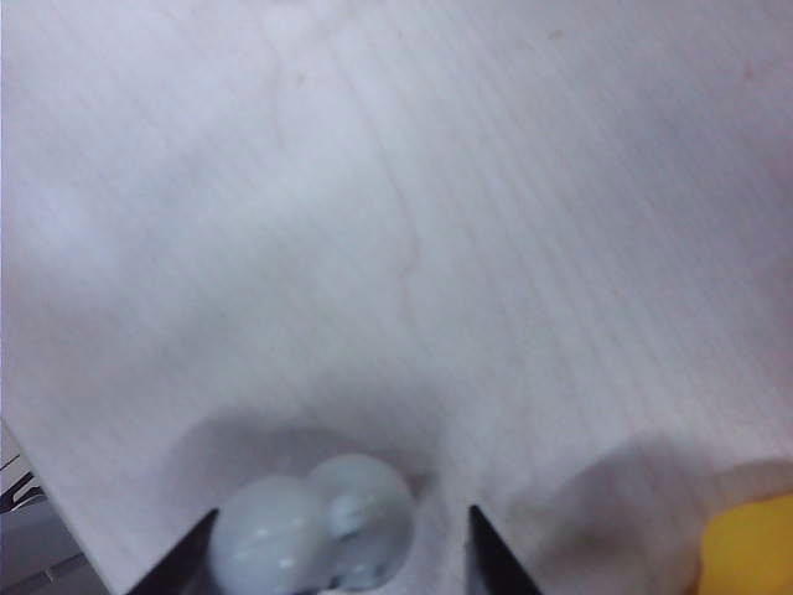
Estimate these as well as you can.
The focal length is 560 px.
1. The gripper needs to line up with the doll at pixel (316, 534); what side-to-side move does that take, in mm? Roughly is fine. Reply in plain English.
Just about 4mm to the left.
